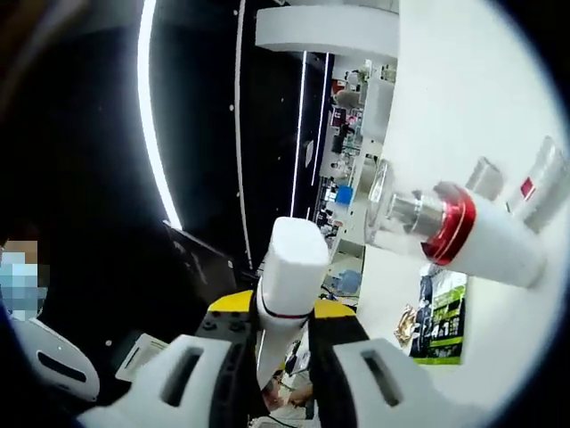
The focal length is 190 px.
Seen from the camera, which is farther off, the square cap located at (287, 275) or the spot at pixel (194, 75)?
the spot at pixel (194, 75)
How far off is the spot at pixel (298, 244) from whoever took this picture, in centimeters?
~7.7cm
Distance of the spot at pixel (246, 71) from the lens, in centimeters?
~225.9cm
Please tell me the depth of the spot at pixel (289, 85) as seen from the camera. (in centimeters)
~332.9cm
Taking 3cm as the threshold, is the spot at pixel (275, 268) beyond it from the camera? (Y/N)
Y
